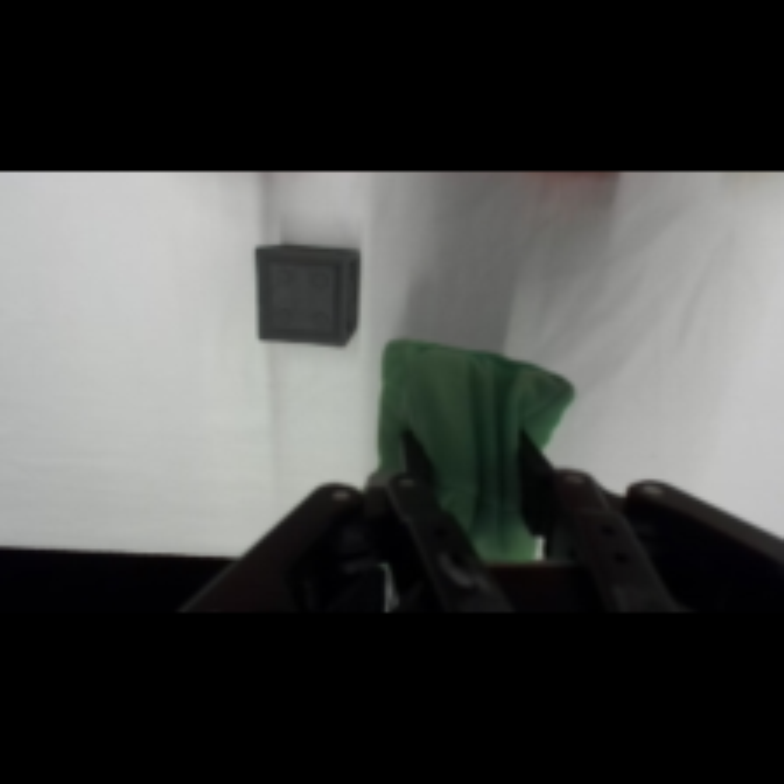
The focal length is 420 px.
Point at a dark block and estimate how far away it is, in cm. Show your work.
Location: (306, 295)
Edge pixels: (308, 250), (308, 341)
Span in pixels = 341 - 250 = 91 px
True span ~ 5.4 cm
Distance from the camera = focal length * true span / span in pixels = 420 * 5.4 / 91 = 24.9 cm
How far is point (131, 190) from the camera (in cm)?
28.9
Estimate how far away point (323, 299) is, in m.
0.258
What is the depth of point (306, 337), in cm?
26.3
